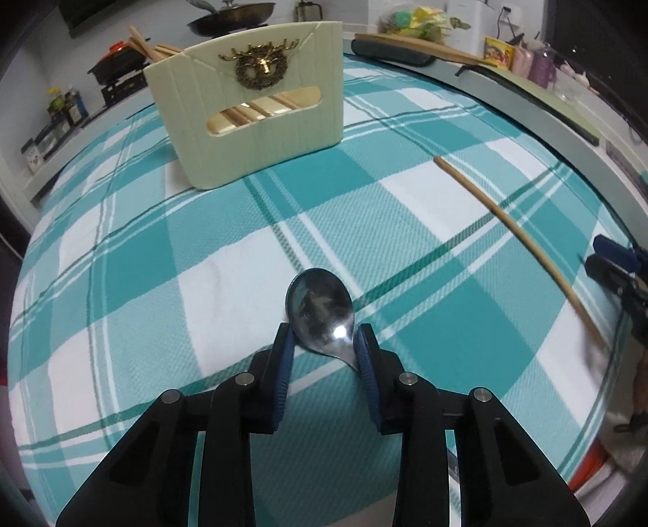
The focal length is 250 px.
**Question:** Find out if the point at (119,310) is farther than 3 in from the camera
(1) No
(2) Yes
**Answer:** (2)

**Question:** How far would I have to move to get from the point at (489,312) to the point at (119,310) in a straight line?
(1) 36.4 in
(2) 9.8 in
(3) 23.5 in
(4) 15.1 in
**Answer:** (2)

**Question:** What distance separates the point at (333,369) from the camera?
(1) 18.9 in
(2) 11.7 in
(3) 4.5 in
(4) 7.3 in
**Answer:** (3)

